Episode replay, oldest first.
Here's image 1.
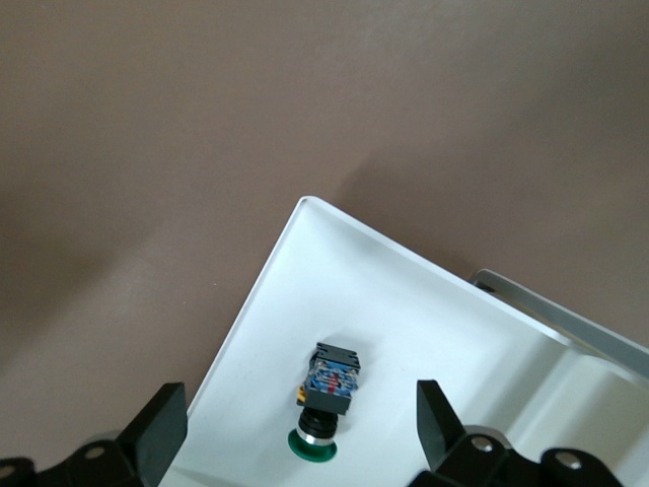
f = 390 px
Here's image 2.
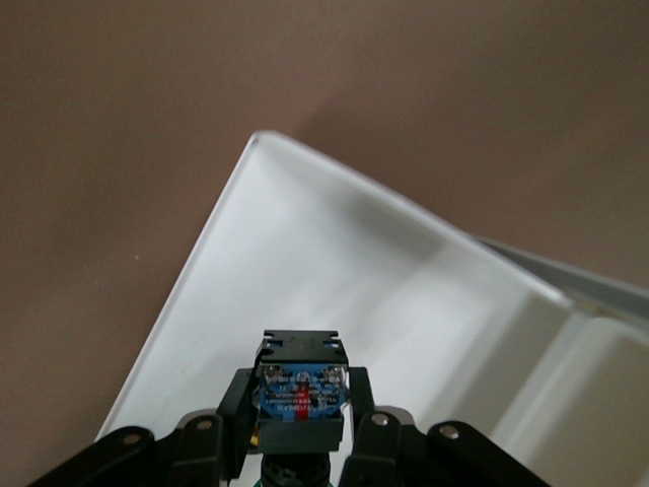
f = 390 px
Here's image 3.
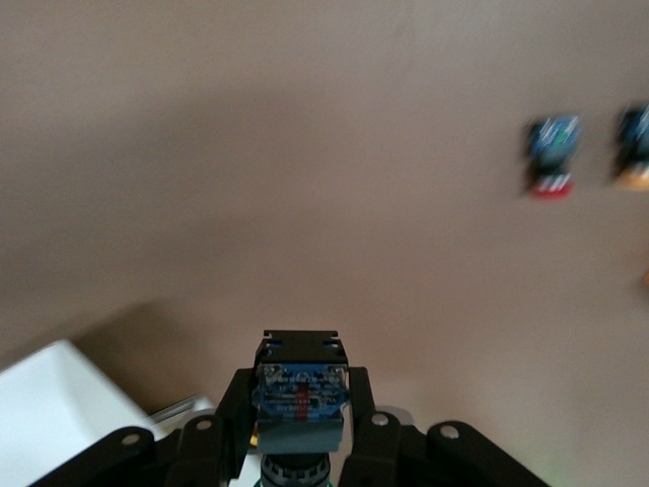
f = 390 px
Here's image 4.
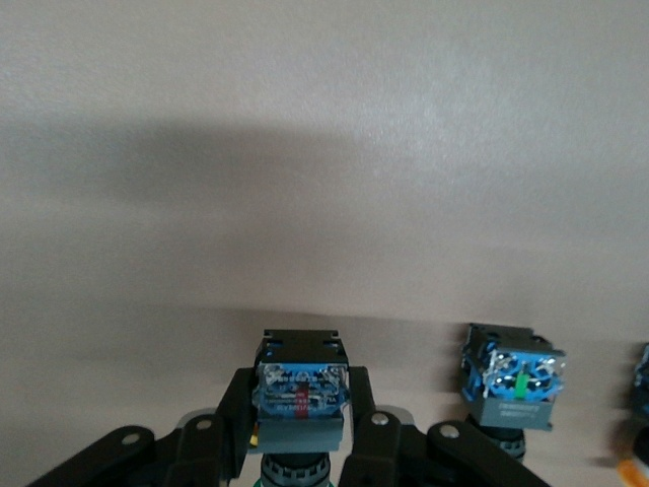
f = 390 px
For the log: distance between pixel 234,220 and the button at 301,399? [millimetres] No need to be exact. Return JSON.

{"answer_mm": 81}

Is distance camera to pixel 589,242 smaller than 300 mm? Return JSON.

{"answer": true}

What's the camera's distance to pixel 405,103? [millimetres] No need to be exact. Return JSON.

{"answer_mm": 165}

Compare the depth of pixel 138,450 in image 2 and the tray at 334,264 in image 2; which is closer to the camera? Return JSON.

{"answer": "pixel 138,450 in image 2"}

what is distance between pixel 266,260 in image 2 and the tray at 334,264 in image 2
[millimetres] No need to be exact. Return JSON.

{"answer_mm": 42}

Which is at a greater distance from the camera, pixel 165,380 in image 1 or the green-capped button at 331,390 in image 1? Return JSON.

{"answer": "pixel 165,380 in image 1"}

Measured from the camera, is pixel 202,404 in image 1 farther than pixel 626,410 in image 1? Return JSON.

{"answer": true}

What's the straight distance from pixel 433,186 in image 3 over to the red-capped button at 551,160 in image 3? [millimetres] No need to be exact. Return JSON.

{"answer_mm": 113}

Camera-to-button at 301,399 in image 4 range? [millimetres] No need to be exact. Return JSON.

{"answer_mm": 144}

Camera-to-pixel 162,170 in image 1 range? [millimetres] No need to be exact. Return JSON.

{"answer_mm": 354}

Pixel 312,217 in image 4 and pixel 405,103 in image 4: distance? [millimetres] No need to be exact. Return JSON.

{"answer_mm": 62}

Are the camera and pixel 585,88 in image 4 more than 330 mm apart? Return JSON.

{"answer": false}

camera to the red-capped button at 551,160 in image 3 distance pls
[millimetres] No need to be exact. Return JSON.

{"answer_mm": 380}

